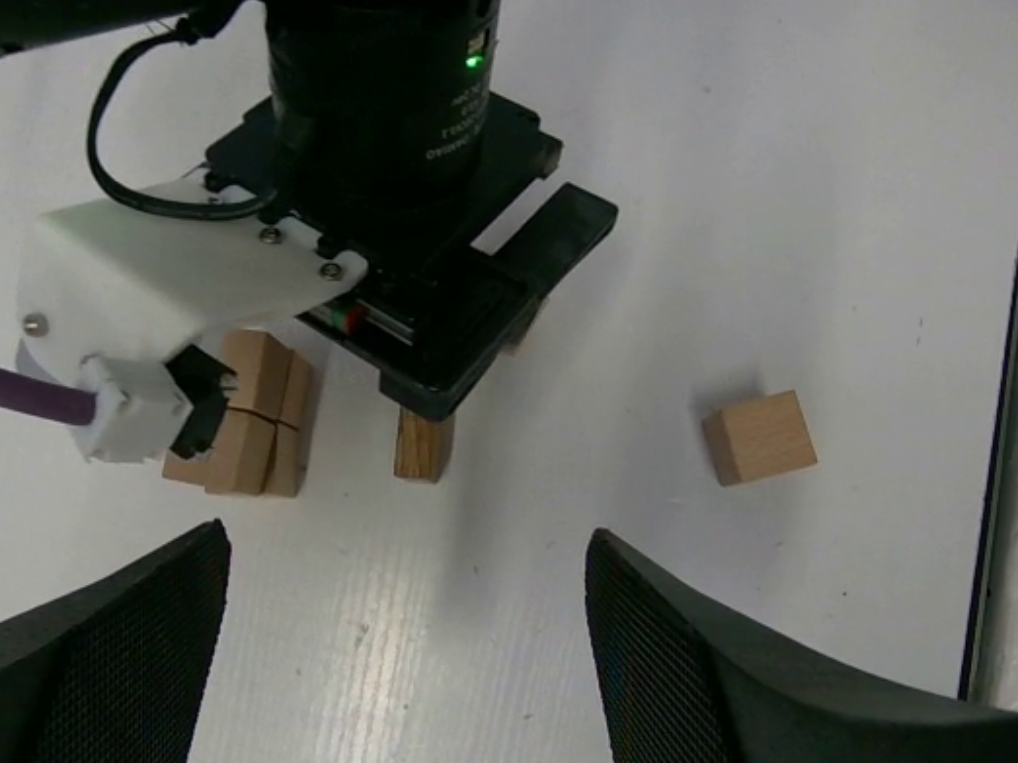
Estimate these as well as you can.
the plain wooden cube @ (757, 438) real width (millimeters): 36
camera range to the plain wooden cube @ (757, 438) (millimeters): 290
